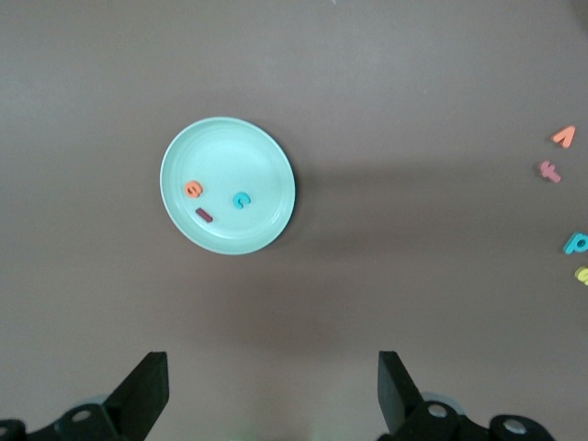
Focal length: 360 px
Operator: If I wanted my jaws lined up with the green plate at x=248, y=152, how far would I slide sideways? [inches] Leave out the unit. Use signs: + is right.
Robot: -2.3
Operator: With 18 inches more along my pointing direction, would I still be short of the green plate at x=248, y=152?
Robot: no
